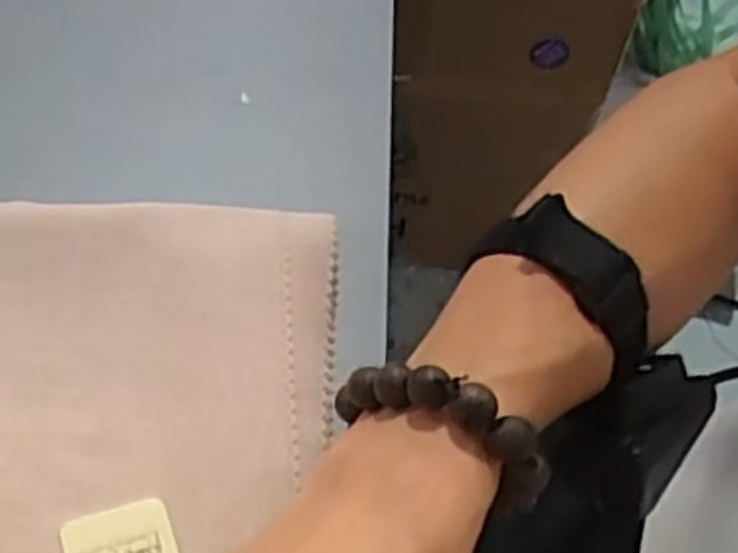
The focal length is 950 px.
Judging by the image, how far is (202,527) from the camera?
0.342m

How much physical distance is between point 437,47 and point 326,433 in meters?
0.733

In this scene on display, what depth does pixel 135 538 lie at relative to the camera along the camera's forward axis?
0.336 metres

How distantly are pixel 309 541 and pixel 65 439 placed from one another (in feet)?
0.428

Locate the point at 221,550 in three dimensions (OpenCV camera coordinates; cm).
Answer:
(-5.4, 10.0, 33.7)

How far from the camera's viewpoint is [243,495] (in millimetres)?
347

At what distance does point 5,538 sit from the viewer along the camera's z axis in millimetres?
330

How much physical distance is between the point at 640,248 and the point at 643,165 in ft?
0.102

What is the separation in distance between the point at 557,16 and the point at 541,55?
0.150 feet

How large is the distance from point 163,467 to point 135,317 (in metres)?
0.066

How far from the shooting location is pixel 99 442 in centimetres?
35.9

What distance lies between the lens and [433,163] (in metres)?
1.151

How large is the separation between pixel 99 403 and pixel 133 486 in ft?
0.126

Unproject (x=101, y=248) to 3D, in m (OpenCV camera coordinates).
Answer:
(-0.116, -0.012, 0.397)

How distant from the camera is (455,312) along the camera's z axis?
0.342 m

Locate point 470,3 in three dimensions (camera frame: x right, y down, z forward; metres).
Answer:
(0.098, -0.275, 0.991)

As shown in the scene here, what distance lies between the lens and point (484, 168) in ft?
3.803

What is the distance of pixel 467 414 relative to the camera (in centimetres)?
29.0
